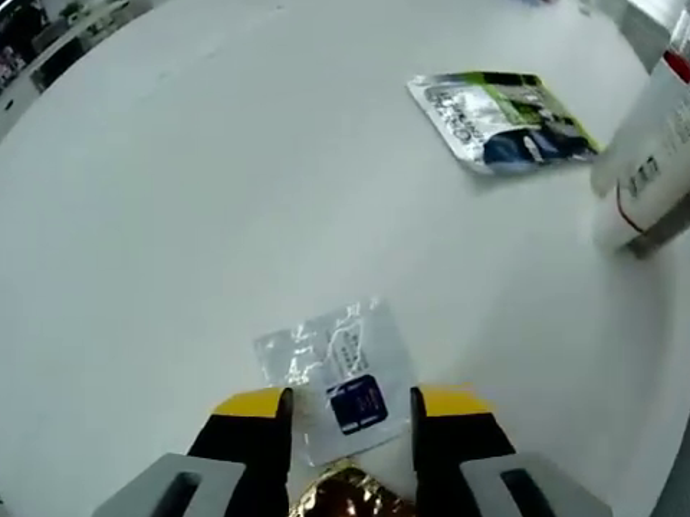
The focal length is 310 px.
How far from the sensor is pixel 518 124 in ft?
0.625

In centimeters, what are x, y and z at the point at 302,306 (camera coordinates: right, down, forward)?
(-2.0, 2.3, 14.2)

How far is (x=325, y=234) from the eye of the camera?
0.517 ft

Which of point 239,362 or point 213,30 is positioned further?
point 213,30

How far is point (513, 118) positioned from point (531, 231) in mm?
104

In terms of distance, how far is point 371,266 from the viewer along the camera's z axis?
149 mm

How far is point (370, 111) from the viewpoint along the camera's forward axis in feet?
0.656

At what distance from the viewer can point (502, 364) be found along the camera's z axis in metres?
0.125

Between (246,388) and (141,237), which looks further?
(141,237)

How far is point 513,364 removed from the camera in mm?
125

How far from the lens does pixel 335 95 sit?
209 mm

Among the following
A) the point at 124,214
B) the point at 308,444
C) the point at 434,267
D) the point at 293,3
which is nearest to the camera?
the point at 308,444

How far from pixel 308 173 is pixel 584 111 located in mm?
289

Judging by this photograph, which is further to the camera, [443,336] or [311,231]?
[311,231]

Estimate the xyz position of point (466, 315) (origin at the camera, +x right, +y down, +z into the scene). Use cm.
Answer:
(5.9, 2.7, 13.7)

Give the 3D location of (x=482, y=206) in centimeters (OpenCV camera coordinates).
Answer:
(8.0, -3.0, 16.3)

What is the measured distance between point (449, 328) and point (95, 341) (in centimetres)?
20.0

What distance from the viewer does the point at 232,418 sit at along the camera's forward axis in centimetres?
7.8

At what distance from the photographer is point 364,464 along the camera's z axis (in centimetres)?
11.0

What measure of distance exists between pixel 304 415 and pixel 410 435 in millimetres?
48

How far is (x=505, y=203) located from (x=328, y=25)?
0.288 m

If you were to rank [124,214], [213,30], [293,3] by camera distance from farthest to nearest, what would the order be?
[293,3] → [213,30] → [124,214]
